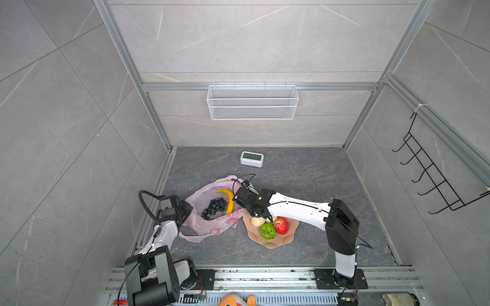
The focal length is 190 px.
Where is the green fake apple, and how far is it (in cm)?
(268, 231), 80.7 cm
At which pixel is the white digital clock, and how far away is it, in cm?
(247, 158), 110.8 cm
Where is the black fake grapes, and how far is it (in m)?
(217, 205), 0.906 m
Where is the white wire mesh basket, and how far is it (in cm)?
(235, 104), 102.6 cm
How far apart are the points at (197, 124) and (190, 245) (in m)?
0.678
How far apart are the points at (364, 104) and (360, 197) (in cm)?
51.1
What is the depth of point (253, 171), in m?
1.103
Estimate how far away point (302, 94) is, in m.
0.989
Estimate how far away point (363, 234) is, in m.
0.868
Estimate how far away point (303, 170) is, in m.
1.108
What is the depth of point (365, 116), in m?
1.058
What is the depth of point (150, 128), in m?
1.060
